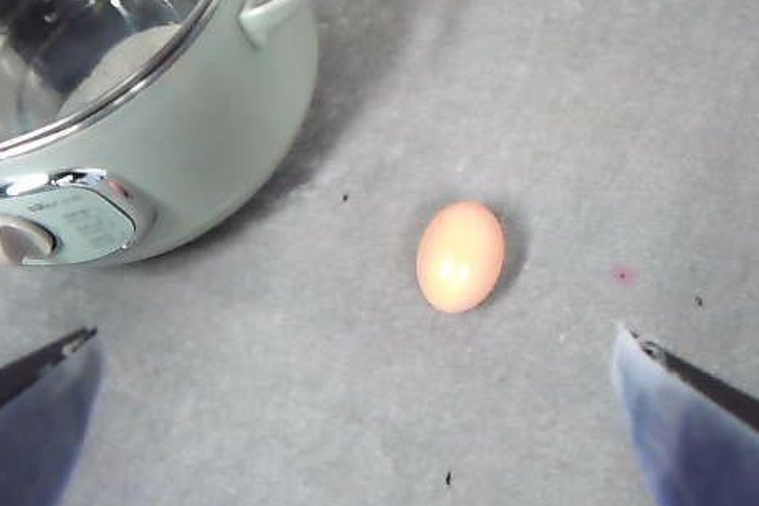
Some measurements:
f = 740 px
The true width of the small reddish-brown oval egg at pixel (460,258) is 45 millimetres.
